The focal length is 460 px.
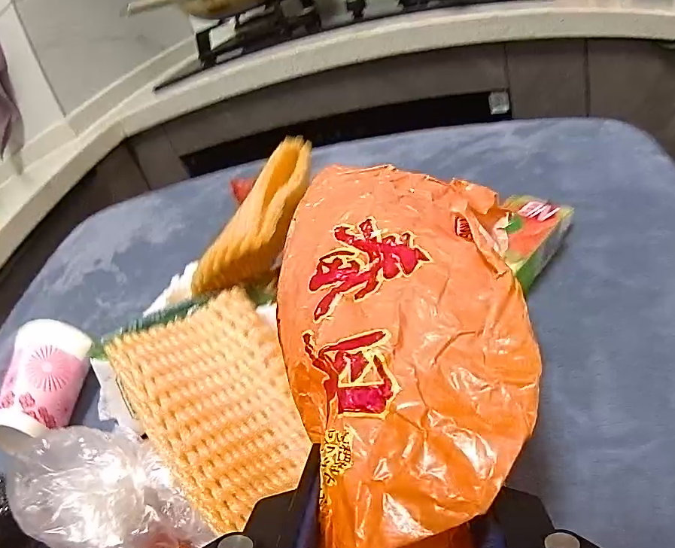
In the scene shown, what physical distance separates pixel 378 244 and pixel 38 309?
455mm

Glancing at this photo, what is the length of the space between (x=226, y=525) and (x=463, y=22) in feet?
2.105

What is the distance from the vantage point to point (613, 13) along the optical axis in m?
0.484

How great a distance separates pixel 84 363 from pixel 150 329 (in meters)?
0.162

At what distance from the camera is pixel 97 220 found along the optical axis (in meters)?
0.550

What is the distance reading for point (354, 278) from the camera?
0.382 feet

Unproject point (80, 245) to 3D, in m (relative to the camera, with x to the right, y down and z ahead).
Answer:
(-0.313, -0.044, 0.508)

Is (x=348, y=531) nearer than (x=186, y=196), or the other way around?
(x=348, y=531)

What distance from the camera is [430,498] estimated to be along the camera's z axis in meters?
0.074

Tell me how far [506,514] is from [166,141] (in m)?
0.868

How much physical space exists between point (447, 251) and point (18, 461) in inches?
7.35

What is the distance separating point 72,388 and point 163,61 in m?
1.062

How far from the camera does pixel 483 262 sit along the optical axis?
107 mm

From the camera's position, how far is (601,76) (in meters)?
0.559

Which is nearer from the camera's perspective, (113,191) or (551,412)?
(551,412)

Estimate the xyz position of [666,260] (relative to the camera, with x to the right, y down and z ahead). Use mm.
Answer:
(192, -15, 227)

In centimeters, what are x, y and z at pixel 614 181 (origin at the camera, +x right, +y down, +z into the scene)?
(20.1, -7.6, 29.9)

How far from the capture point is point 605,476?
0.501 feet

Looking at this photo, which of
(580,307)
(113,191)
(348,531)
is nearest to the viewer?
(348,531)

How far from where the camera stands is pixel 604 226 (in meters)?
0.264

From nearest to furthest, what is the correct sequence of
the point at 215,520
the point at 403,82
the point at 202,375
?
the point at 215,520
the point at 202,375
the point at 403,82

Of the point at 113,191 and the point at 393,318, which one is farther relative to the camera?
the point at 113,191

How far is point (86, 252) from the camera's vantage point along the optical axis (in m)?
0.487
